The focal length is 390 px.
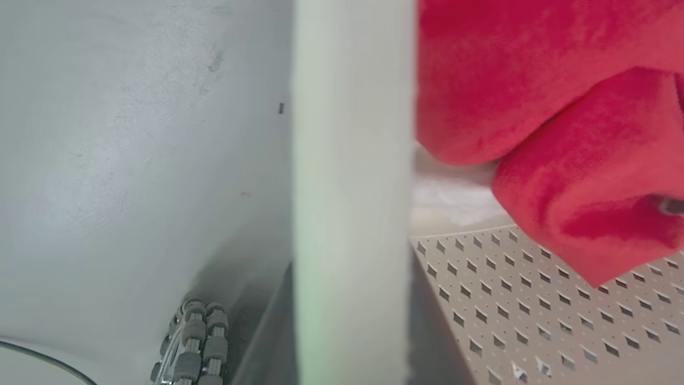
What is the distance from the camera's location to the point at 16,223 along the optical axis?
34.4 centimetres

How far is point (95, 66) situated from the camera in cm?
29.7

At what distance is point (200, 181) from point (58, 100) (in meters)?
0.12

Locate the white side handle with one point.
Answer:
(352, 146)

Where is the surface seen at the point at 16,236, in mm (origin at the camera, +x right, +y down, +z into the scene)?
(-288, 39, 350)

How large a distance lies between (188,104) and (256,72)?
0.06 metres

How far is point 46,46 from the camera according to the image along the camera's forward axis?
285mm

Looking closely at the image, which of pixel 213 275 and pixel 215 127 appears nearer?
pixel 215 127

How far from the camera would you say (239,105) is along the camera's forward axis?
1.076 feet

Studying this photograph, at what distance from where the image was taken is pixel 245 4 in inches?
11.46

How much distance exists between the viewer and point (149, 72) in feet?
1.00

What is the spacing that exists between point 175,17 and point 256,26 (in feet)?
0.20

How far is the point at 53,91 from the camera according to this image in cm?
30.1

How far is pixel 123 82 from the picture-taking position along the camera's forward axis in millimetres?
306

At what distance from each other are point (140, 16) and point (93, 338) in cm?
33.1

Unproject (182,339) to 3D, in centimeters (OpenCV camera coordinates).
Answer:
(-12.8, 11.8, 31.8)
